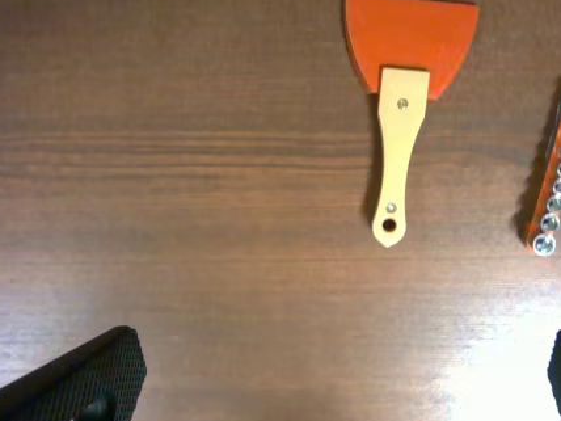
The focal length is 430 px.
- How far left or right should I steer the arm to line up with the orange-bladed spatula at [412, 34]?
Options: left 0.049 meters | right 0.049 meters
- right 0.049 meters
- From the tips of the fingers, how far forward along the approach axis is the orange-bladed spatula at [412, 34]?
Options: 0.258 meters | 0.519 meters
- 0.258 meters
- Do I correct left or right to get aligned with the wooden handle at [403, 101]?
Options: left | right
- right
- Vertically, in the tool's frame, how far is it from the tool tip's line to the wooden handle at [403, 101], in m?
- up 0.003 meters
